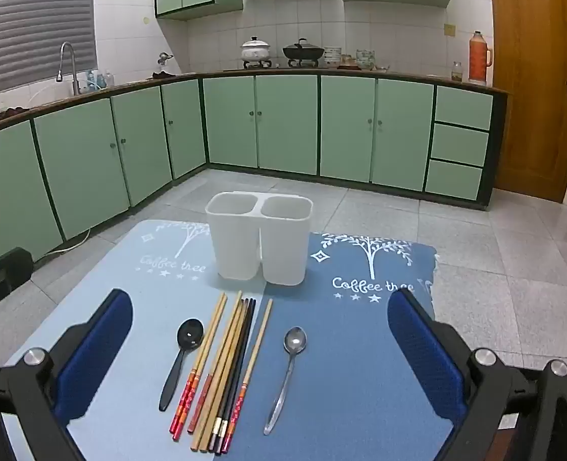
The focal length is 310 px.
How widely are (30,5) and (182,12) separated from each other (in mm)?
1334

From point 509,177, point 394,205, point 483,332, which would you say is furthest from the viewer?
point 509,177

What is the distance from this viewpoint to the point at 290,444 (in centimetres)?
26.2

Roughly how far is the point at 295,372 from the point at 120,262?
0.38 metres

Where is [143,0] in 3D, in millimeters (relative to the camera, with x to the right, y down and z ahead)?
(-1167, -1942, 1886)

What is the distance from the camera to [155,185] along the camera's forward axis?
1.95m

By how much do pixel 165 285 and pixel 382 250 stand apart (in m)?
0.39

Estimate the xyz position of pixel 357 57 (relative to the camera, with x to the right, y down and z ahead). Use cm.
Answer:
(49.5, -109.1, 172.1)

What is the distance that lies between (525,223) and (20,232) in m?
2.96

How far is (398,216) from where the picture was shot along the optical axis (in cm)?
174.4

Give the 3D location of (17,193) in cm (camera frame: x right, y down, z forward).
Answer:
(-126.5, -15.0, 106.9)

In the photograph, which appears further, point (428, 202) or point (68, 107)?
point (428, 202)

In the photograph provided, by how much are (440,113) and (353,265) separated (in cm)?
154.5

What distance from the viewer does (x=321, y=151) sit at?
2049 millimetres

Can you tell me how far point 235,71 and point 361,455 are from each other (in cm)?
226.4

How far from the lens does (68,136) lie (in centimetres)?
125.4

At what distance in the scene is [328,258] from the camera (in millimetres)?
542

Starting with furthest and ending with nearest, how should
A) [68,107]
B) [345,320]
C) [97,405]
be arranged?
[68,107] → [345,320] → [97,405]

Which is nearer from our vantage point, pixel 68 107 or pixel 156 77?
pixel 68 107

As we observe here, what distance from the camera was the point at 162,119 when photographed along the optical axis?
186.6 cm

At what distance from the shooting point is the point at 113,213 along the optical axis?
165.4 cm

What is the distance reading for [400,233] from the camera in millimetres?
1574

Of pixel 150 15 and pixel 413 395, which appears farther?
pixel 150 15
